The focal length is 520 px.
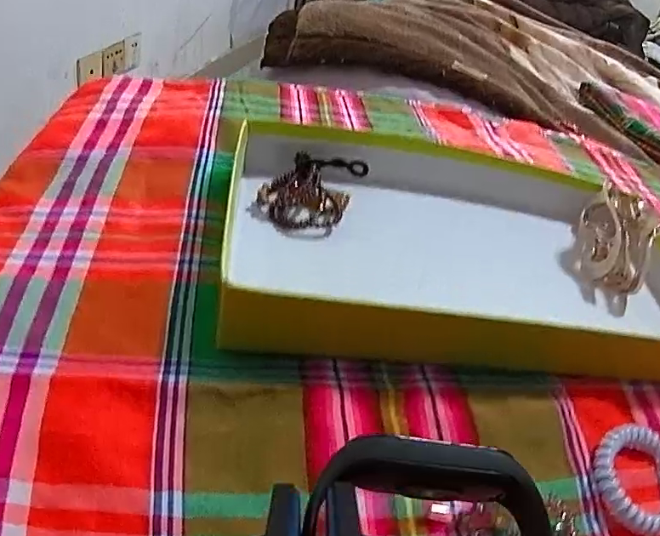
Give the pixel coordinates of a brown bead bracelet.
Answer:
[304,196]

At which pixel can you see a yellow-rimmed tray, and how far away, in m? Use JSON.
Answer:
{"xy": [453, 330], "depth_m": 0.196}

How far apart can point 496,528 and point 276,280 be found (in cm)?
14.0

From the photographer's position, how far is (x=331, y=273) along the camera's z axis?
0.245 m

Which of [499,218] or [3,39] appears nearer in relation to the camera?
[499,218]

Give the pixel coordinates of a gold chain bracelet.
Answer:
[611, 242]

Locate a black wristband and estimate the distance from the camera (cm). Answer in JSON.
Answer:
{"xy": [428, 468], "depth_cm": 11.8}

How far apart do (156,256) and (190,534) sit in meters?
0.134

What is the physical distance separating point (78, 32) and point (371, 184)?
3.148 ft

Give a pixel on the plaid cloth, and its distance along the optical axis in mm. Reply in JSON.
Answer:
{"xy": [19, 459], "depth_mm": 145}

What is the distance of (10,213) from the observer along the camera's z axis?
0.243 metres

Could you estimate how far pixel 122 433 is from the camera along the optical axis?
0.163m

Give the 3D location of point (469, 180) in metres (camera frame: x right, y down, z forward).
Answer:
(0.089, -0.058, 0.325)

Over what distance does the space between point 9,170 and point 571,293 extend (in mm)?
339

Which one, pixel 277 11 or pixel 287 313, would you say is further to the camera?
pixel 277 11

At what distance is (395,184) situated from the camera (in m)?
0.320

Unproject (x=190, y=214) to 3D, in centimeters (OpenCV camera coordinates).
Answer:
(-7.1, -2.9, 26.3)

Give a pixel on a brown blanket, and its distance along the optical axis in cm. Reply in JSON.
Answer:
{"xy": [487, 34], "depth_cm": 73.0}

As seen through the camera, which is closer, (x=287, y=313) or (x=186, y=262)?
(x=287, y=313)

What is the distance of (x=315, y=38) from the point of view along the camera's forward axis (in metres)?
0.532

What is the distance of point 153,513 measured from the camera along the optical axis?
144mm

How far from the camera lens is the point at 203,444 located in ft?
0.546

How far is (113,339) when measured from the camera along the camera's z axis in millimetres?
193
